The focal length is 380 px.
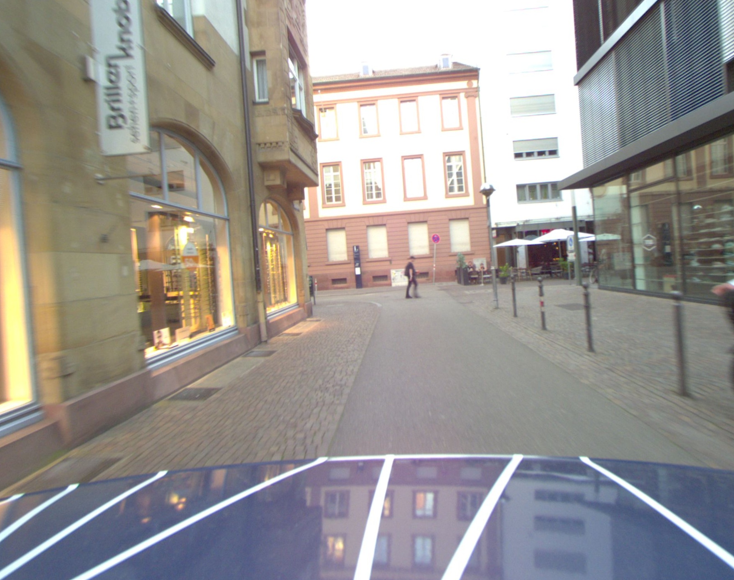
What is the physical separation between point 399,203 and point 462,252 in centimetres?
525

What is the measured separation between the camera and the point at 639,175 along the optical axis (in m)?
10.6

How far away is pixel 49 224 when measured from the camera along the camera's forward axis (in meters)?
3.50

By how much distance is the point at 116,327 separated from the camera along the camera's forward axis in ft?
13.8

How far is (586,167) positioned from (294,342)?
11.7 m

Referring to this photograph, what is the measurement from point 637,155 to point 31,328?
11.8 metres

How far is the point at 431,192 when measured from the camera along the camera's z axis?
2422 cm

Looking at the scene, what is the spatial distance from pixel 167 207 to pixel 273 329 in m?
3.33

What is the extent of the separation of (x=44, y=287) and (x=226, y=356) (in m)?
3.39

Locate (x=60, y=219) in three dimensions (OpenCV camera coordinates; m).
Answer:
(-2.78, -0.65, 3.62)

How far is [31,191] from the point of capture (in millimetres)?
3372

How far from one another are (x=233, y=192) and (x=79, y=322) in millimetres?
3965

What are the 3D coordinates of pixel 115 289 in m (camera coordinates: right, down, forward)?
(-2.66, -0.02, 4.23)

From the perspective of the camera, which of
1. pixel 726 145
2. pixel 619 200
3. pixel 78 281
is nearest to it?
pixel 78 281

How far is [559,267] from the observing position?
24.6 m

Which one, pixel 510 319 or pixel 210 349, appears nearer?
pixel 210 349

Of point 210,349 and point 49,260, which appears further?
point 210,349

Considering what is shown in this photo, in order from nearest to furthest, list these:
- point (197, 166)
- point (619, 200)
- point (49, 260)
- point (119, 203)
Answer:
point (49, 260) < point (119, 203) < point (197, 166) < point (619, 200)

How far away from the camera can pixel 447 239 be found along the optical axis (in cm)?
2434

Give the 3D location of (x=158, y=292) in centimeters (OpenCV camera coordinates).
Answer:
(-301, 3, 574)

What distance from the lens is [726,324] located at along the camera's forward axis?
2.82m

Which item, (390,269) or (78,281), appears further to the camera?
(390,269)

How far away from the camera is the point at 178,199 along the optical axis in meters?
8.62
